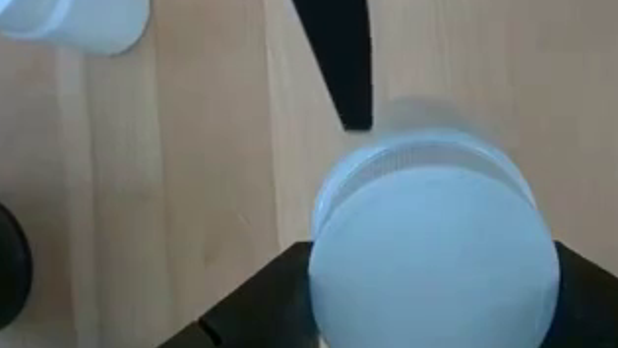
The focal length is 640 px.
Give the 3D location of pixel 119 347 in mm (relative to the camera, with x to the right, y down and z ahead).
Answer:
(-78, 71, 272)

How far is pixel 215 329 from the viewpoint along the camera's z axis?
0.241 ft

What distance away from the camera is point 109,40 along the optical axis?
0.819ft

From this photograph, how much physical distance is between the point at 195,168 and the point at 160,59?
1.79 inches

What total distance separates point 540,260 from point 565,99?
0.150 meters

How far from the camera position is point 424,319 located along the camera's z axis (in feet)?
0.280

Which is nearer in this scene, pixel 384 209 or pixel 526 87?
pixel 384 209

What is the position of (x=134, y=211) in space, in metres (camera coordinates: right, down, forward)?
(-0.070, 0.015, 0.267)

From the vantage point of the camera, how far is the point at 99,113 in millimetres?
269

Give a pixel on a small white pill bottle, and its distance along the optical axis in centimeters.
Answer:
(432, 274), 8.4 centimeters

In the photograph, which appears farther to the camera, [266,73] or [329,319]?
[266,73]

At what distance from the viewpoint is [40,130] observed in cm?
27.8

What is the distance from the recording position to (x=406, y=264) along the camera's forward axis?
0.277 ft

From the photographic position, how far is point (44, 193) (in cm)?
27.9

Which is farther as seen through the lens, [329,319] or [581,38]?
[581,38]

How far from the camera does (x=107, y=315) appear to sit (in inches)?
10.74

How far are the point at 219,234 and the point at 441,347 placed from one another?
17.8cm

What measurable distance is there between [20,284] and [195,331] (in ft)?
0.762
